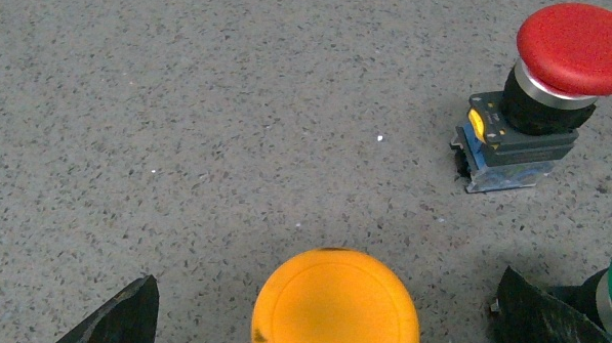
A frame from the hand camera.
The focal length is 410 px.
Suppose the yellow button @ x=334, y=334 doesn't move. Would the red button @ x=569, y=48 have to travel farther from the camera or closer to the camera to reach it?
Closer.
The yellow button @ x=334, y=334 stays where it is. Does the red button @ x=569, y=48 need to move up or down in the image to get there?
Down.
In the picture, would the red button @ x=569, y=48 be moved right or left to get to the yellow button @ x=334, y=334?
Left.
